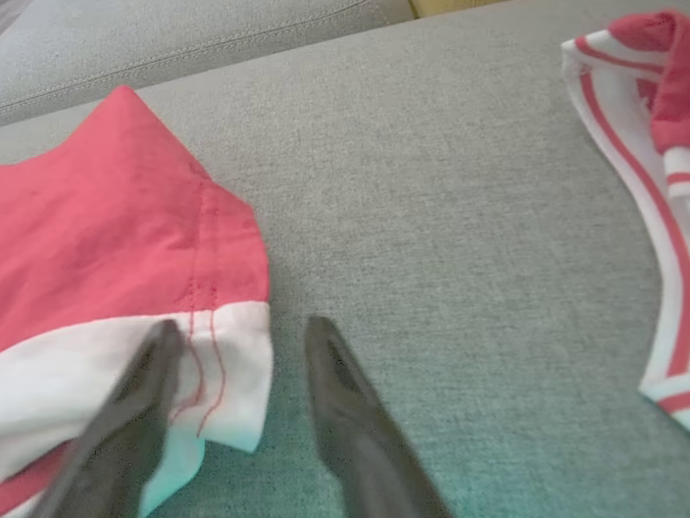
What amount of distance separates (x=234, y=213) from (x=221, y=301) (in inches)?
1.60

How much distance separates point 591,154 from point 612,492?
12.0 centimetres

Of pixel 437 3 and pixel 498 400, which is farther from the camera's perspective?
pixel 437 3

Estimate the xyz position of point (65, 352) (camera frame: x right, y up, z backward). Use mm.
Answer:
(-65, -22, -102)

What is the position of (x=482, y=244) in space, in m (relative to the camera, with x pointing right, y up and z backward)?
(0.042, 0.004, -0.166)

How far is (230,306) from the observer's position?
11.1 centimetres

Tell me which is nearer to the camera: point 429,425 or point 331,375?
point 331,375

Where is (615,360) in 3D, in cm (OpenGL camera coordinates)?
(6.7, -2.6, -13.6)

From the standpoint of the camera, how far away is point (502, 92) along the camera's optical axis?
9.12 inches

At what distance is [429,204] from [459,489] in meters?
0.098

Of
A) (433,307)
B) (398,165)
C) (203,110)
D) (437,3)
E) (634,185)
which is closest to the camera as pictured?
(433,307)

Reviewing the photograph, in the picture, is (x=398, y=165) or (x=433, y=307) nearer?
(x=433, y=307)

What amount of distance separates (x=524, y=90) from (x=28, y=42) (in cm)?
56.5

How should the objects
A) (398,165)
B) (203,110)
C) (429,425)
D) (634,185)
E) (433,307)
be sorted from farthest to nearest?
(203,110) → (398,165) → (634,185) → (433,307) → (429,425)

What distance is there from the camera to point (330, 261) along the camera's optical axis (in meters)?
0.167

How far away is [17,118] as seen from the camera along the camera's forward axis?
1.577ft

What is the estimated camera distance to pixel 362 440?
7.8cm

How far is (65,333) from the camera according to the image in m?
0.105

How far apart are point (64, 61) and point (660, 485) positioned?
23.17 inches

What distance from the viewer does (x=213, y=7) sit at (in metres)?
0.496

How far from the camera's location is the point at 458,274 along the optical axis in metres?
0.159

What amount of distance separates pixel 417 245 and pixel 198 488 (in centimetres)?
10.1

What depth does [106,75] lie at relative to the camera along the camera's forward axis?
1.562 ft
